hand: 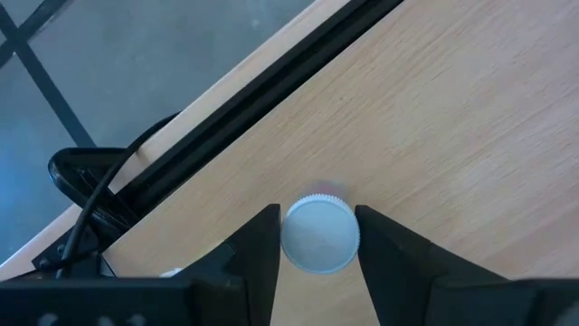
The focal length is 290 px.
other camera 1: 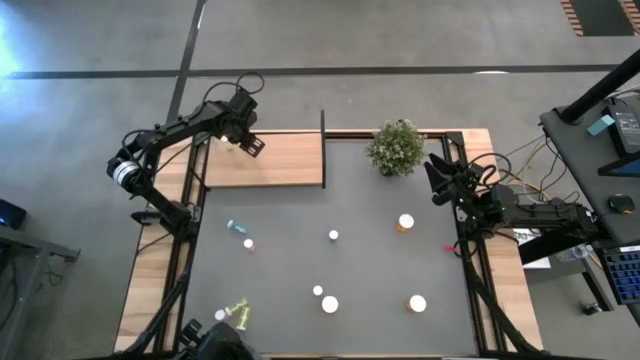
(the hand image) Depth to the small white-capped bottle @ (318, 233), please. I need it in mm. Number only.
96

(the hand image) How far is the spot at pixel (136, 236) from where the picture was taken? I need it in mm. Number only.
186

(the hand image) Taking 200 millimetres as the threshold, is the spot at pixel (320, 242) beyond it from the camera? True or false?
false

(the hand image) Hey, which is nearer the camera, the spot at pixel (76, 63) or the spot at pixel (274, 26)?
spot at pixel (274, 26)

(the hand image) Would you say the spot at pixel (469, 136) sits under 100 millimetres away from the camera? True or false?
false

